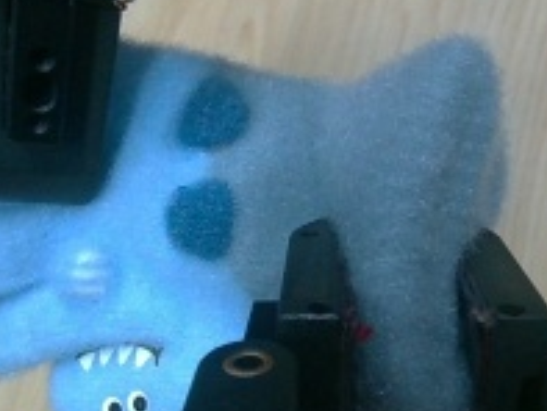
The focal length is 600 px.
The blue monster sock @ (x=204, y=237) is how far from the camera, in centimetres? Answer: 10.6 centimetres
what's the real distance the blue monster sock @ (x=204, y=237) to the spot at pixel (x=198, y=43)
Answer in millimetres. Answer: 276 millimetres
